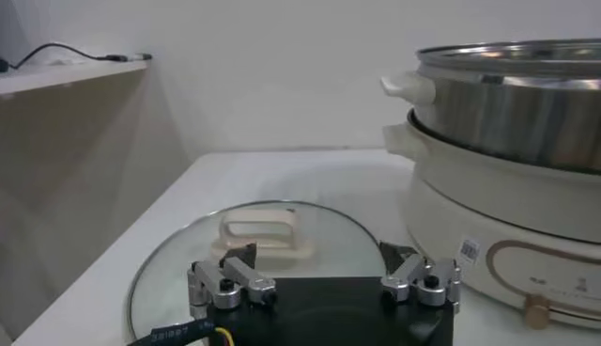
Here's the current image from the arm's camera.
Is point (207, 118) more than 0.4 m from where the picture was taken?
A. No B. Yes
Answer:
B
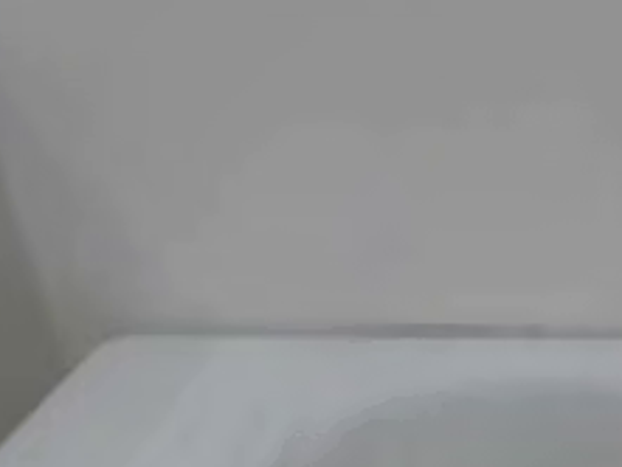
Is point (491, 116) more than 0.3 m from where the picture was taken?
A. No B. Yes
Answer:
B
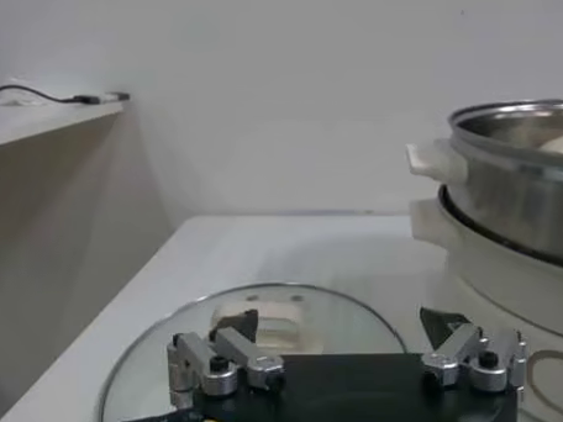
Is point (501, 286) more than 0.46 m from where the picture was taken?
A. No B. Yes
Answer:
A
